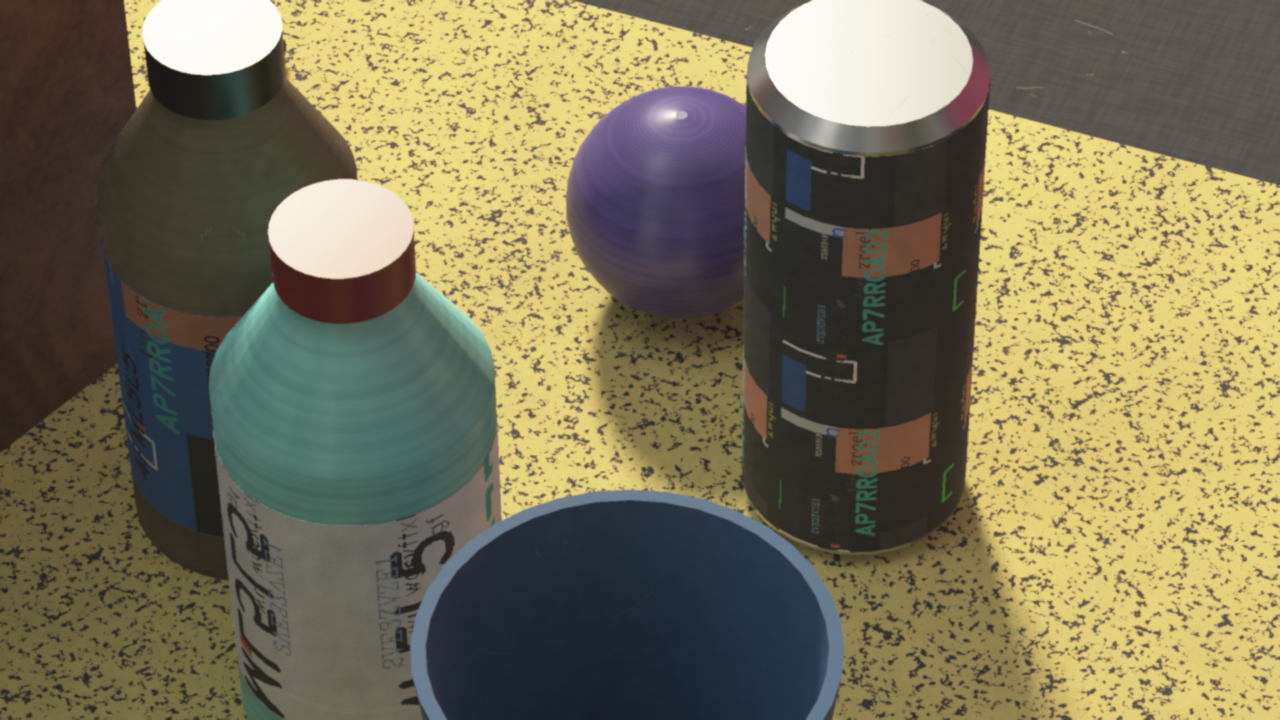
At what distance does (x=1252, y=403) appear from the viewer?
1090mm

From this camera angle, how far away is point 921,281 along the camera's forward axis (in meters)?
0.992

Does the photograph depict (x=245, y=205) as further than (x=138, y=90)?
No

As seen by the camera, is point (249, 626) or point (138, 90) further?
point (138, 90)

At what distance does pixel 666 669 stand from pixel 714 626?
0.018 metres

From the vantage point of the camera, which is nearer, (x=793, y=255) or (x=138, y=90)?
(x=793, y=255)

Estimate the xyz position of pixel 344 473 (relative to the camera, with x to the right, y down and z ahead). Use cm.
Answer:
(-6.2, 2.4, 93.7)

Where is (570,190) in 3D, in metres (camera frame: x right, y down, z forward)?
(-0.017, -0.041, 1.093)

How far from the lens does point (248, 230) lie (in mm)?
979

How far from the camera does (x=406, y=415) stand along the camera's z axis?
3.076 ft

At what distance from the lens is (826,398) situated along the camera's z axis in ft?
3.331

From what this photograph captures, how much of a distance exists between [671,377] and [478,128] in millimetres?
104

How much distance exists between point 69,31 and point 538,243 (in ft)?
0.511

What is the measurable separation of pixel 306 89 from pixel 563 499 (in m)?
0.287

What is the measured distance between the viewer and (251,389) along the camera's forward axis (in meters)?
0.942

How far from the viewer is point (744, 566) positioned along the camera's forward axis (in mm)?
915

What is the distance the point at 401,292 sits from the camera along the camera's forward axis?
0.930m
